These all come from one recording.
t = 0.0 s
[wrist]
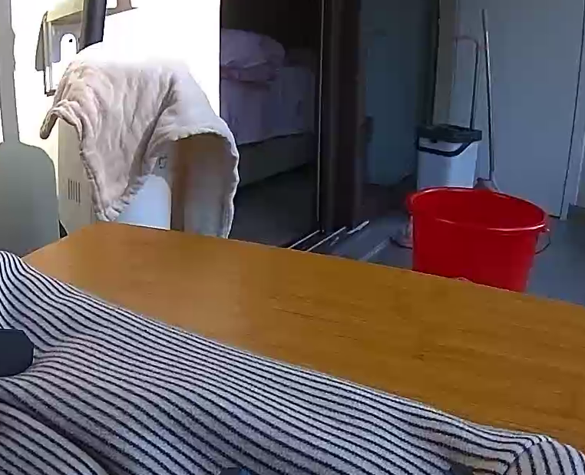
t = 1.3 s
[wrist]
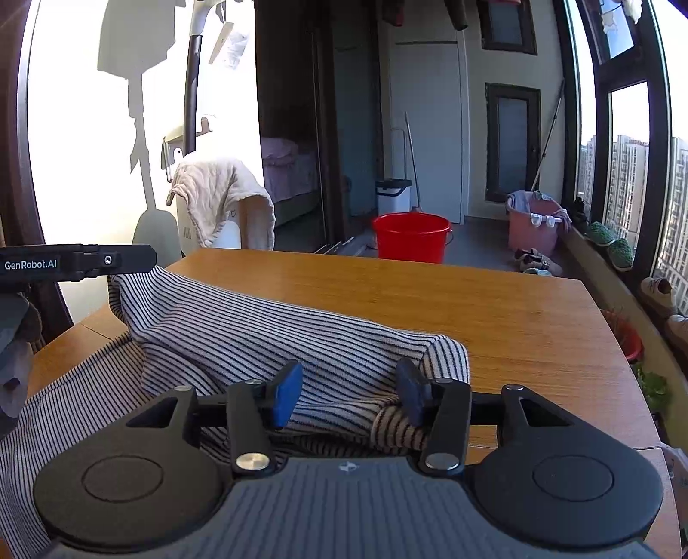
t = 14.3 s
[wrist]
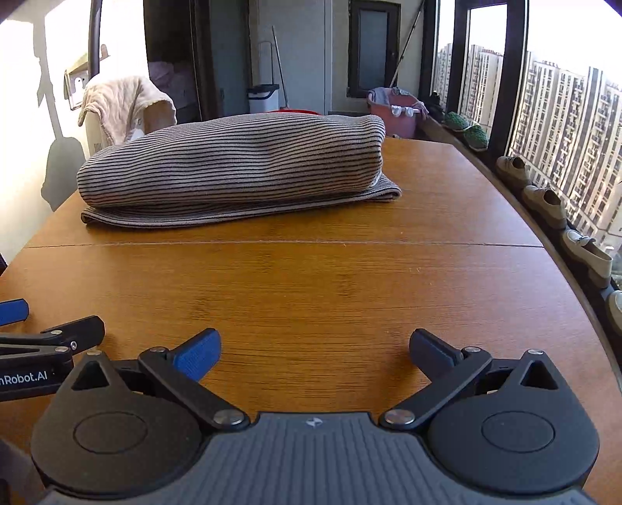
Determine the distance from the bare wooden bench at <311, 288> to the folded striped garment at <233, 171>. ~0.12 m
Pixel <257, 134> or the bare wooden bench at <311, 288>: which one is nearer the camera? the bare wooden bench at <311, 288>
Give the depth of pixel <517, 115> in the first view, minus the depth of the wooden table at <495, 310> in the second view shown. 2.03 m
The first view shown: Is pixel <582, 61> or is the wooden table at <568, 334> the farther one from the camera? pixel <582, 61>
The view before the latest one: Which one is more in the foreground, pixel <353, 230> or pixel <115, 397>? pixel <115, 397>
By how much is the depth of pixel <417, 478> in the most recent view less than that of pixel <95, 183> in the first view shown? 0.50 m
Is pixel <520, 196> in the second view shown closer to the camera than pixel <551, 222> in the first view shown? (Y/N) Y
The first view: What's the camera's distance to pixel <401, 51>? ~2.22 m
